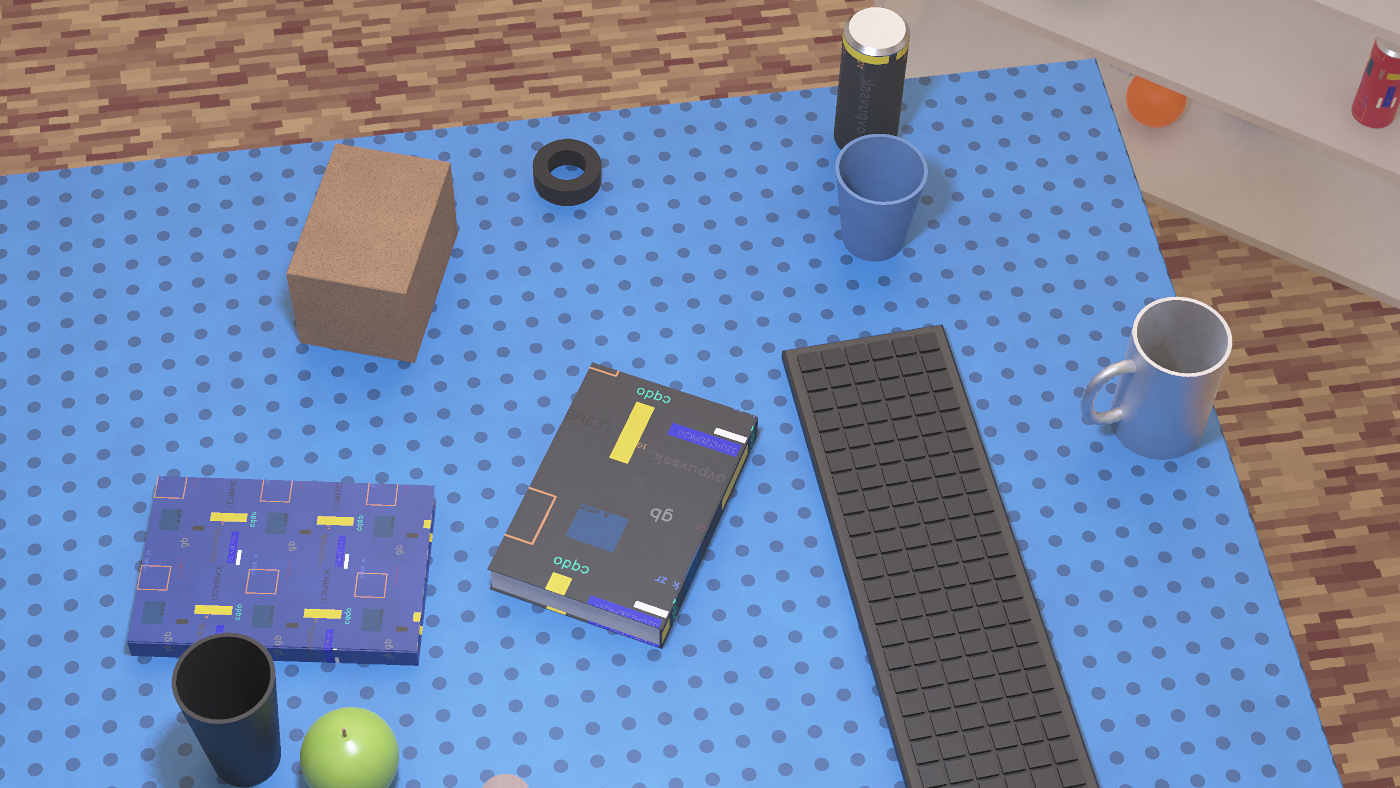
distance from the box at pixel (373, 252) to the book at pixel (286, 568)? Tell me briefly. Roughly 0.25 meters in a straight line.
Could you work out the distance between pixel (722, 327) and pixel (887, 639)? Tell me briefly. About 0.31 meters, straight-line.
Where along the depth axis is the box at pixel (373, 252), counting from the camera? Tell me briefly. Depth: 1.85 meters.
